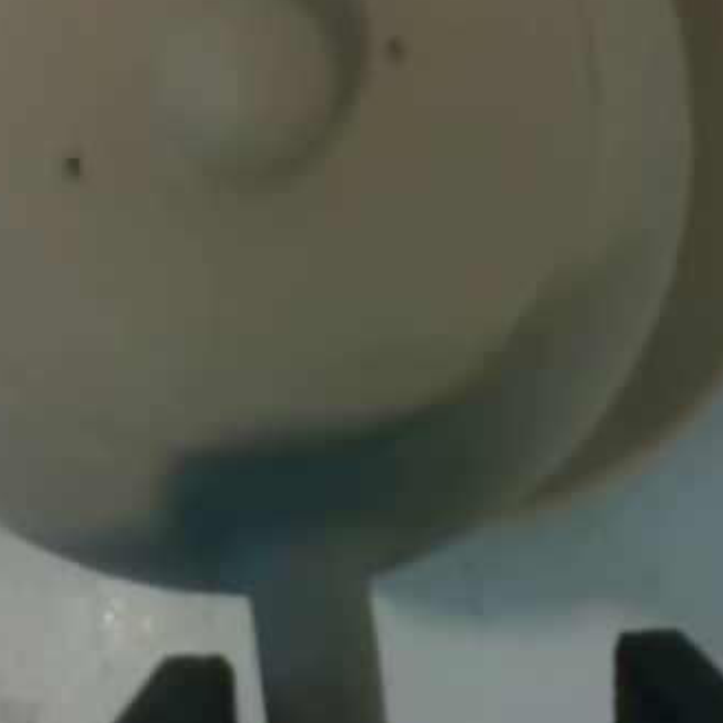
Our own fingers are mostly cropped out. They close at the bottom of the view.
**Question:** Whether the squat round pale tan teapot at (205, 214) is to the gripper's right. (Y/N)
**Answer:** N

